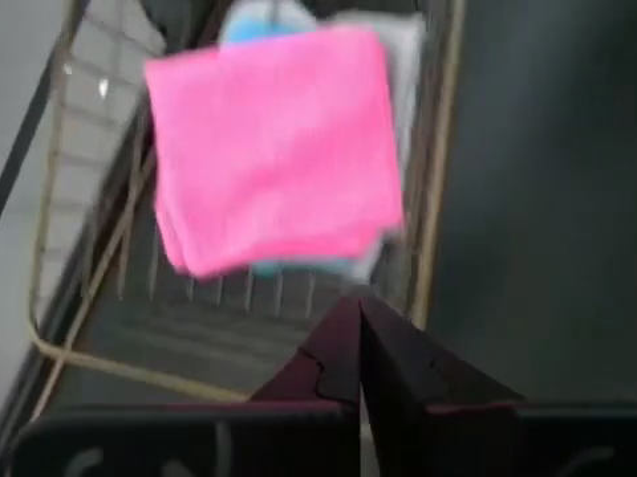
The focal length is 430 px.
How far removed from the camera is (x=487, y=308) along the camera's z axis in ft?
0.977

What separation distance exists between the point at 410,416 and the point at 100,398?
39.7 centimetres

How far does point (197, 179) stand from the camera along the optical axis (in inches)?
10.93

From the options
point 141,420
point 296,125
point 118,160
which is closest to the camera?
point 141,420

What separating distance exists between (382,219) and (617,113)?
6.83 inches

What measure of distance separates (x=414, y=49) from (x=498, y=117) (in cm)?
7.5

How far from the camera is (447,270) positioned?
30.6 cm

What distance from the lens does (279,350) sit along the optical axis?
33.7 cm

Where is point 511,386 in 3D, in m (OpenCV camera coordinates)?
(0.132, 0.101, 0.292)

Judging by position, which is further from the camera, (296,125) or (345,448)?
(296,125)

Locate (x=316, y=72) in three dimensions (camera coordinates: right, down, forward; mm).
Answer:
(-1, -105, 273)

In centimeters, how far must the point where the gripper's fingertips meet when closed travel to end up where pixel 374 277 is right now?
21.3

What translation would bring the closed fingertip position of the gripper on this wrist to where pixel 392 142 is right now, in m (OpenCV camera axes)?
(0.036, -0.081, 0.164)

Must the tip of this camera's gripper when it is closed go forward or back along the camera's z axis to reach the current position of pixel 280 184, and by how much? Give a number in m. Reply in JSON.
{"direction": "forward", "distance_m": 0.165}

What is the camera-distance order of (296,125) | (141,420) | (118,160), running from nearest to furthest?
1. (141,420)
2. (296,125)
3. (118,160)

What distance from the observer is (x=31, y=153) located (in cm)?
151.1

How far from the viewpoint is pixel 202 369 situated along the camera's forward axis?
35.5 cm

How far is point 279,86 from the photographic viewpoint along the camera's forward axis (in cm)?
27.4

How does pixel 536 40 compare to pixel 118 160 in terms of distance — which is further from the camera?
pixel 118 160

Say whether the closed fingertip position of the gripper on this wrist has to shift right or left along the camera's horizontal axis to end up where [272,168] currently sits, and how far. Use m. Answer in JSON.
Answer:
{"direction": "left", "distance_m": 0.039}

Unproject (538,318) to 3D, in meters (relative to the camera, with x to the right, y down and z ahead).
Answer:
(0.149, 0.054, 0.289)

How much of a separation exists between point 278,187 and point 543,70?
200 mm

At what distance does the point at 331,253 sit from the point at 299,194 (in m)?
0.045

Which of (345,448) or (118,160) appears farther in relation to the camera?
(118,160)

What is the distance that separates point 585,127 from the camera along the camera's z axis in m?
0.286

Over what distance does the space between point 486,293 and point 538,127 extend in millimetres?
120

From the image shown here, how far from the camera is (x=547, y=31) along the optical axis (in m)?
0.295
